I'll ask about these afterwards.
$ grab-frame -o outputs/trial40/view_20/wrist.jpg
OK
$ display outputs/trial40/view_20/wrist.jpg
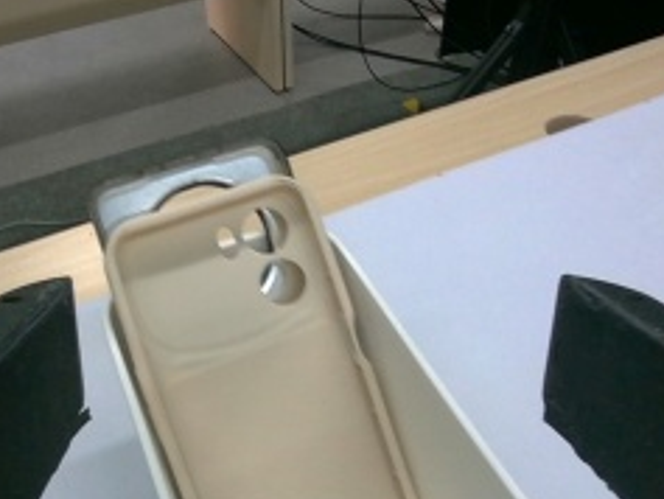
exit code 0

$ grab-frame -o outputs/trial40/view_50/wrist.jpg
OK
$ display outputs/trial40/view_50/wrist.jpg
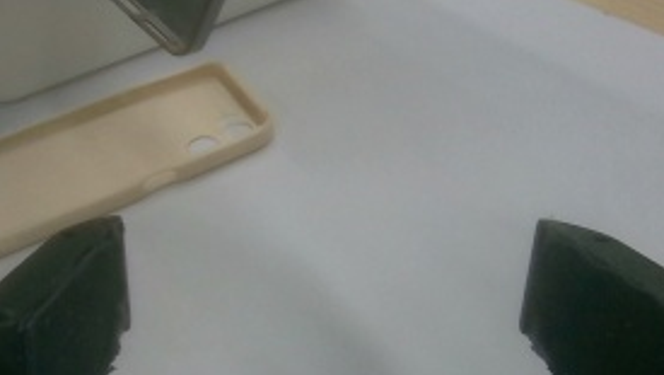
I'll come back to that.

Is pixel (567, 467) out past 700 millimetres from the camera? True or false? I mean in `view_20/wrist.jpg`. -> false
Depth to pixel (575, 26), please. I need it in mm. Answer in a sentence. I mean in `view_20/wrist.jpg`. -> In camera coordinates, pixel (575, 26) has a depth of 1483 millimetres.
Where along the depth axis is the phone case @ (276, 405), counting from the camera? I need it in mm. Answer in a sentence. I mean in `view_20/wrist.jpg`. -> Looking through the camera, the phone case @ (276, 405) is about 225 millimetres away.
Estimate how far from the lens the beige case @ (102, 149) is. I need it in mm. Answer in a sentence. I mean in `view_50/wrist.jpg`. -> The photo places the beige case @ (102, 149) at a depth of 275 millimetres.
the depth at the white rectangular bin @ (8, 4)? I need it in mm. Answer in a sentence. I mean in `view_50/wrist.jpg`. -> Measured from the camera, the white rectangular bin @ (8, 4) is 271 millimetres away.
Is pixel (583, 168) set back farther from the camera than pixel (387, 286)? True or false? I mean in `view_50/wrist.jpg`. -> true
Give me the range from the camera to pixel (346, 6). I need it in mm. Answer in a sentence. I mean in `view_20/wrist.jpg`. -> From where the picture was taken, pixel (346, 6) is about 2280 millimetres away.
